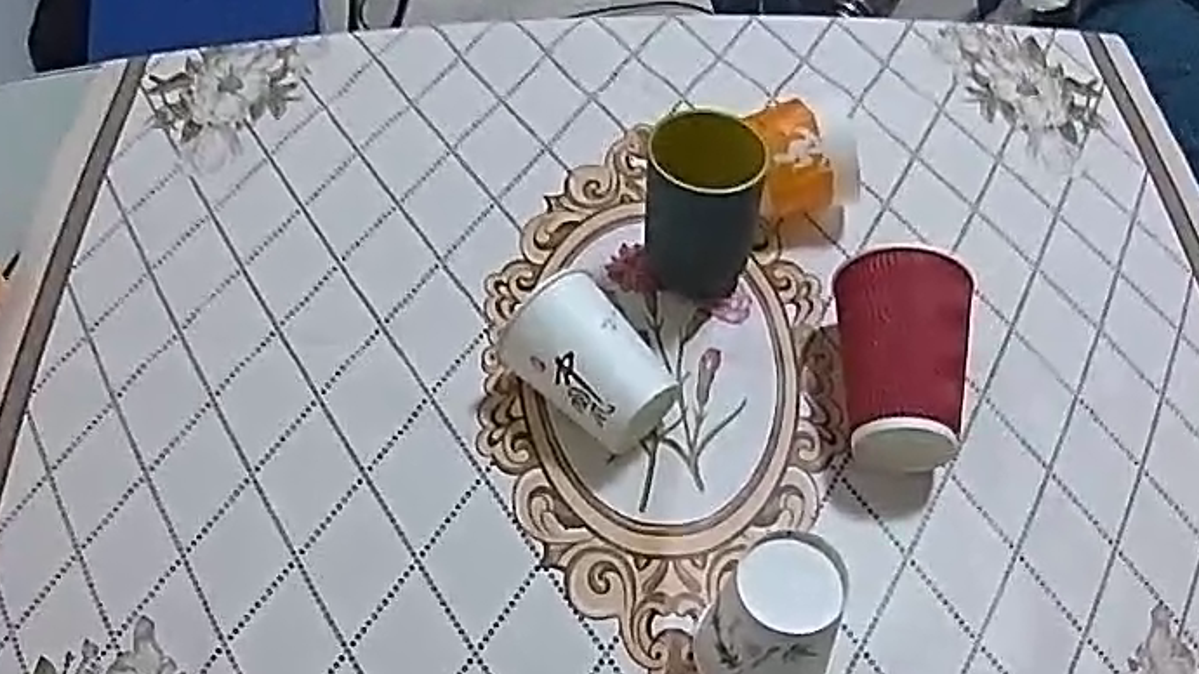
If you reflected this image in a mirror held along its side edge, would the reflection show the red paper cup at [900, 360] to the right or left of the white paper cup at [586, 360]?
left
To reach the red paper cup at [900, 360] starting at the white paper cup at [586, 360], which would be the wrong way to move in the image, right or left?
left
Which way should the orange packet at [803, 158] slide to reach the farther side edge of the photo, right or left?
left
